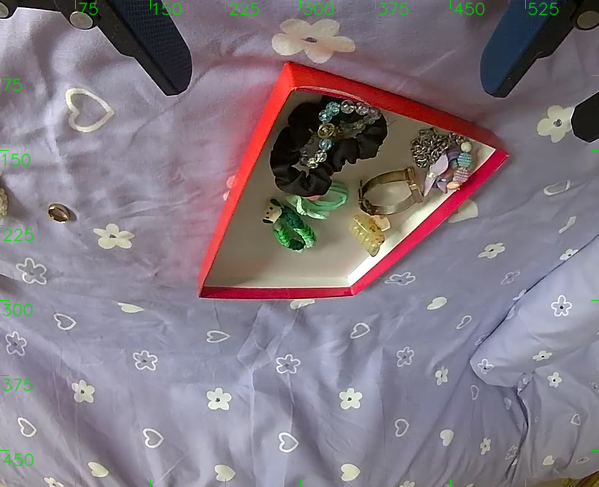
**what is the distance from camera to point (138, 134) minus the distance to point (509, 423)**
-486 mm

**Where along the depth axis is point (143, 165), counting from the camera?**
238 mm

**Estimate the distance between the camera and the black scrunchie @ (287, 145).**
216 mm

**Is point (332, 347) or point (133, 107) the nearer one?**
Point (133, 107)

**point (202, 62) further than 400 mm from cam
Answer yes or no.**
No

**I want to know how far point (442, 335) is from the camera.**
657 mm

